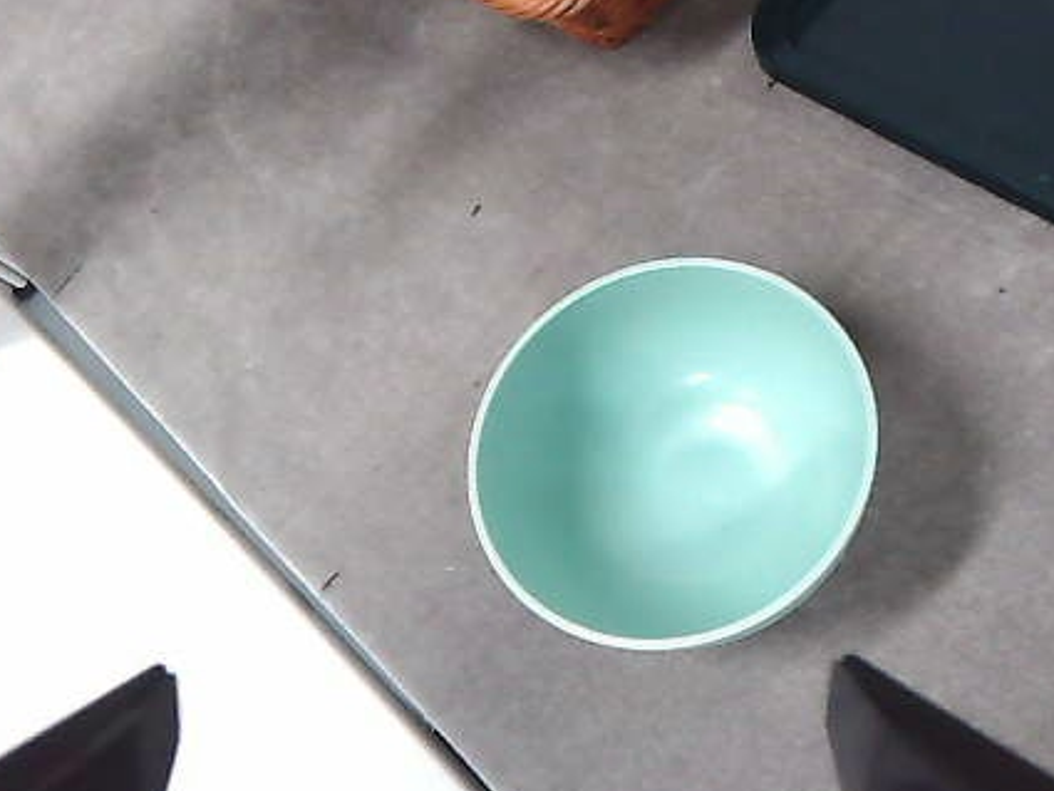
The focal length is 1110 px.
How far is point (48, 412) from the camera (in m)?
0.50
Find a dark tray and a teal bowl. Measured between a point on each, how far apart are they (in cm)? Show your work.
Dark tray: at (1042, 11), depth ≈ 38.0 cm
Teal bowl: at (673, 445), depth ≈ 37.3 cm
Gap across the image ≈ 19.3 cm
Depth gap = 38.0 - 37.3 = 0.7 cm
Total distance = sqrt(gap across the image^2 + depth gap^2) = sqrt(19.3^2 + 0.7^2) = 19.3 cm
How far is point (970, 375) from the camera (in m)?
0.35
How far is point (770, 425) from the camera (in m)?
0.36
